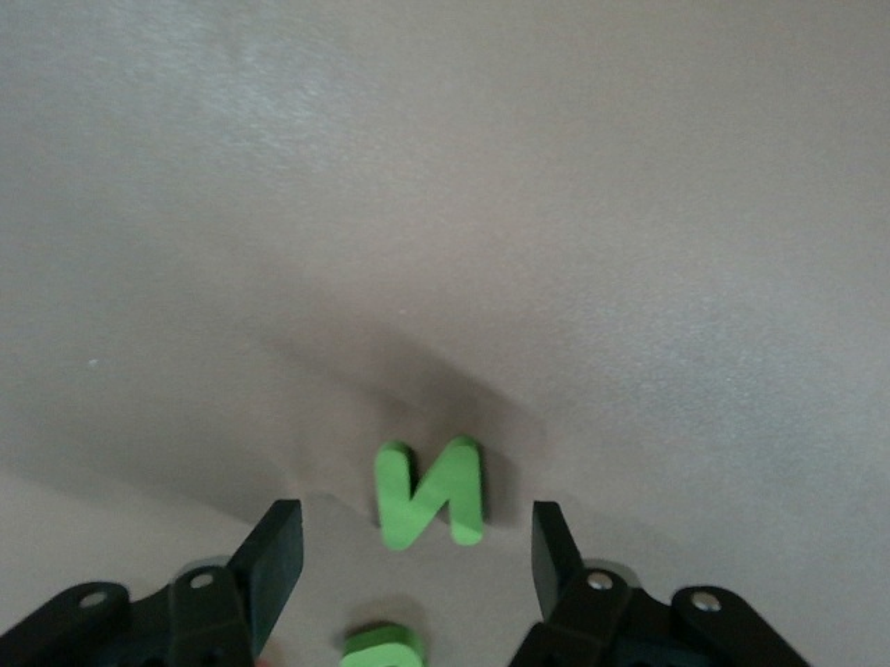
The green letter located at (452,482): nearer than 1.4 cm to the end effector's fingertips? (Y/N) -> N.
